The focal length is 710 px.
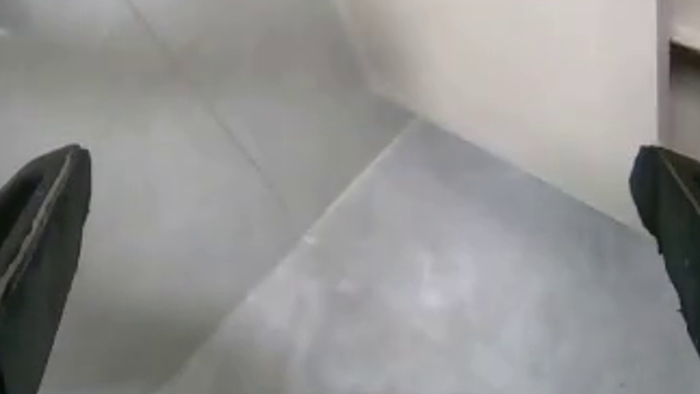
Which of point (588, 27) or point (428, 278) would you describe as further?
point (428, 278)

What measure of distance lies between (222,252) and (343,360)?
0.220m

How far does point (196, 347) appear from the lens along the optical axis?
103.8 centimetres

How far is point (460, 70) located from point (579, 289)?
0.310 m

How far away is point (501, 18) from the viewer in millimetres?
646

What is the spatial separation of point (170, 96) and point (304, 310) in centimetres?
37.4

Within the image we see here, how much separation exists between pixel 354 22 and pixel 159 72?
0.250 metres

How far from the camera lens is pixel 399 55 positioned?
0.855m

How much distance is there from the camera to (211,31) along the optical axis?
2.561 ft

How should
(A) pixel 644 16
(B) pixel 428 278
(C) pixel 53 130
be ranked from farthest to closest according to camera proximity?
(B) pixel 428 278, (C) pixel 53 130, (A) pixel 644 16

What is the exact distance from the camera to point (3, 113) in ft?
2.228

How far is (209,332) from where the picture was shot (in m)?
1.041

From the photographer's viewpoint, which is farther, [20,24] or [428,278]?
[428,278]

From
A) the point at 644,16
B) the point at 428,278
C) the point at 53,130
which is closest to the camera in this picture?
the point at 644,16

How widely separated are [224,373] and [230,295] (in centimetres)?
11.0

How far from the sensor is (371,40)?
0.881 metres

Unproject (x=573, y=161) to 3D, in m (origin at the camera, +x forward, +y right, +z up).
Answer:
(0.761, 0.234, 0.038)

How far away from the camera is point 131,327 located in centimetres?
93.8

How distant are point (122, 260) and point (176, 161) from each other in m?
0.145

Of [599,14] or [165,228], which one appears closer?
[599,14]

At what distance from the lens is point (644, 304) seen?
2.755 feet

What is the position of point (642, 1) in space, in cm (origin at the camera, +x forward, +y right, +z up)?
(50.7, 20.5, 13.8)

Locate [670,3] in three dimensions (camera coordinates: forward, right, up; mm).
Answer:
(506, 224, 136)
